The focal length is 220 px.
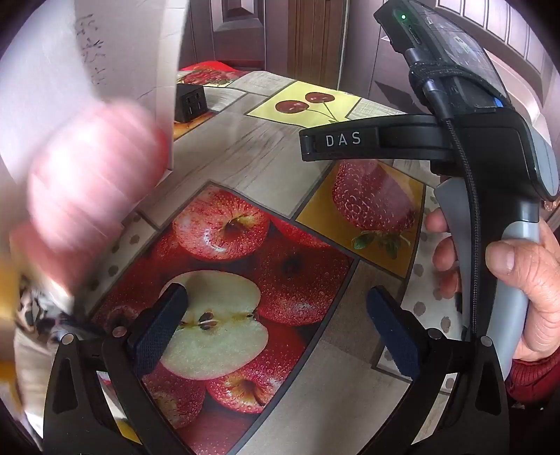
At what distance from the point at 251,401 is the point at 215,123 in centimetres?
24.9

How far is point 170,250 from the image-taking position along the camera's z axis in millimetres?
126

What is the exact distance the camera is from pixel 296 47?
0.321m

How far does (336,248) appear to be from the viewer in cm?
12.7

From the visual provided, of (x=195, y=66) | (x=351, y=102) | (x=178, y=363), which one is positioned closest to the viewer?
(x=178, y=363)

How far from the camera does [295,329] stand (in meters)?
0.102

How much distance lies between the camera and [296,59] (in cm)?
34.3

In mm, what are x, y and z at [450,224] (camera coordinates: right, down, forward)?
(91, -3, 86)

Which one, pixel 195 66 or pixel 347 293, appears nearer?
pixel 347 293

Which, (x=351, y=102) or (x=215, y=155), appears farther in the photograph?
(x=351, y=102)

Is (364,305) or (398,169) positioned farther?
(398,169)

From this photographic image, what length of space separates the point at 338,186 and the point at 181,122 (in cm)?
20.2

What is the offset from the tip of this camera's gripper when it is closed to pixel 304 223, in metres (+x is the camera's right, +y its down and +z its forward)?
(0.018, -0.038, 0.006)

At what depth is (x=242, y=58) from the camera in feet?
1.728

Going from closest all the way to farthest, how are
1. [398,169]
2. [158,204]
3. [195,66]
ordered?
[158,204], [398,169], [195,66]

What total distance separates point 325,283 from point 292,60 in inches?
17.58

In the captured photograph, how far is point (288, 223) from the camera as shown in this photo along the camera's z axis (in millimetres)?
137

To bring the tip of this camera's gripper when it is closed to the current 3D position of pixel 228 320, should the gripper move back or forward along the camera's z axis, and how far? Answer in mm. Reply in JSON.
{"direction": "back", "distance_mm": 27}

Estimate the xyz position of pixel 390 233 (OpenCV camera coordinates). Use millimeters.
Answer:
(76, 3, 132)

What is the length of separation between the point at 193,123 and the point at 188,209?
0.459 ft

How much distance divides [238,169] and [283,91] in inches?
6.67

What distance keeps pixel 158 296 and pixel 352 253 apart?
0.390 ft

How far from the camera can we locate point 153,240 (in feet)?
0.425

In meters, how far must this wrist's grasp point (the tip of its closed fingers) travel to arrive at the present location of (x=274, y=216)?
0.044

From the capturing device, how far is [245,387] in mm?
84

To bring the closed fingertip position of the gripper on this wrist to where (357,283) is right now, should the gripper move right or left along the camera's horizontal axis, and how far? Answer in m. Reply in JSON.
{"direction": "right", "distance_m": 0.046}

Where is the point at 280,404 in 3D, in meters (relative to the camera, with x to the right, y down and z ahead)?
(0.002, 0.084, 0.078)
